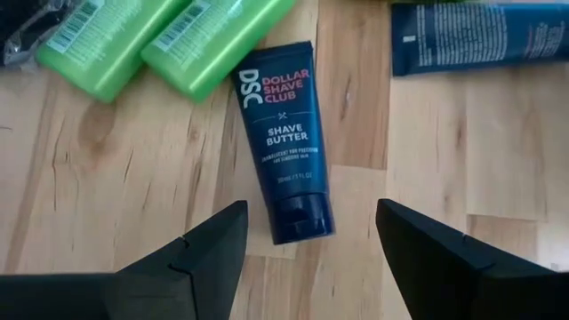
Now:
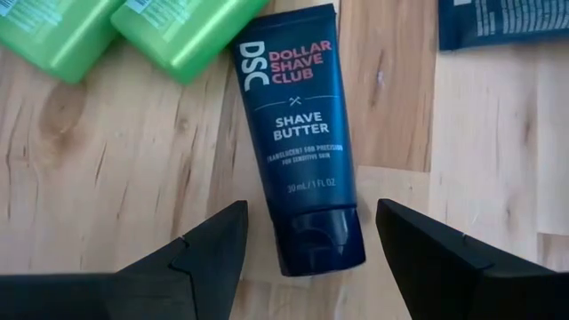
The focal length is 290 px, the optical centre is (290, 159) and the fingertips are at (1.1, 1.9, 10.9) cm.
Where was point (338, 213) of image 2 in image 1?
[314, 197]
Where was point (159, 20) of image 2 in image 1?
[179, 55]
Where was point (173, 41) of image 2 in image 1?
[188, 70]
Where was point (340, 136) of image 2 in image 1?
[316, 141]
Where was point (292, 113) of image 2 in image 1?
[280, 125]
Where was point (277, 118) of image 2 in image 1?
[269, 129]
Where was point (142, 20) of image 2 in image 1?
[166, 55]
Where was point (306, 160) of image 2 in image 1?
[290, 159]
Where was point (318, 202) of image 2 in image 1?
[300, 189]
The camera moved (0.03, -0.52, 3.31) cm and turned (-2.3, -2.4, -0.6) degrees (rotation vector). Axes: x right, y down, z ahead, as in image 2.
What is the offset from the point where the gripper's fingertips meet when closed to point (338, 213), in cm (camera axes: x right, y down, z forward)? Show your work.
Same point in image 1: (314, 197)
Lens distortion: small
Without the rotation = (314, 197) rotated by (2.3, 2.4, 0.6) degrees = (326, 186)
Disparity in y = 186 - 213 = -27 px
Pixels from centre = 186 - 159 = 27 px
Depth = (focal length × move down - pixels from centre × move ahead) / disparity = (290 × (-0.52) - 27 × 3.31) / (-27) = (-150.8 - 89.37) / (-27) = -240.17 / (-27) = 8.9 cm
Right of the camera = (x - centre x) × depth / focal length = (338 - 290) × 8.9 / 290 = 1.5 cm
Down from the camera = (y - centre y) × depth / focal length = (213 - 159) × 8.9 / 290 = 1.7 cm
From the fingertips = (right, down, depth) - fingertips = (1.5, 1.7, 8.9) - (1.1, 1.9, 10.9) = (0.4, -0.2, -2.0) cm
Would the fingertips close on that exact spot? yes
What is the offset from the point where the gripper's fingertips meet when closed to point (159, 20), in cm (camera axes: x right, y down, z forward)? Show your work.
Same point in image 1: (179, 55)
Lens distortion: small
Without the rotation = (179, 55) rotated by (2.3, 2.4, 0.6) degrees = (192, 42)
Disparity in x = 192 - 159 = 33 px
Pixels from centre = 192 - 290 = -98 px
Depth = (focal length × move right - pixels from centre × move ahead) / disparity = (290 × 0.03 - (-98) × 3.31) / 33 = (8.7 - (-324.38)) / 33 = 333.08 / 33 = 10.1 cm
Right of the camera = (x - centre x) × depth / focal length = (159 - 290) × 10.1 / 290 = -4.6 cm
Down from the camera = (y - centre y) × depth / focal length = (20 - 159) × 10.1 / 290 = -4.8 cm
From the fingertips = (right, down, depth) - fingertips = (-4.6, -4.8, 10.1) - (1.1, 1.9, 10.9) = (-5.7, -6.7, -0.8) cm
Would the fingertips close on that exact spot? no
